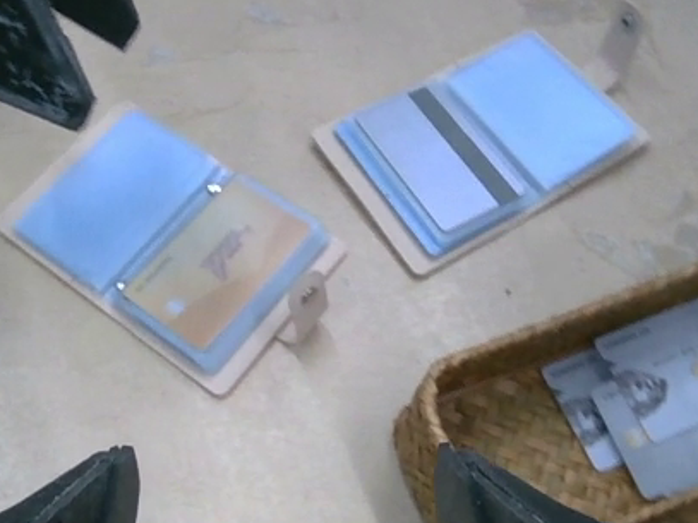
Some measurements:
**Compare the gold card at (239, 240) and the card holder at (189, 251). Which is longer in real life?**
the card holder

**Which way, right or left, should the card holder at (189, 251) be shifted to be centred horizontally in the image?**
right

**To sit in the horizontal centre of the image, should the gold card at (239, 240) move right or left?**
right

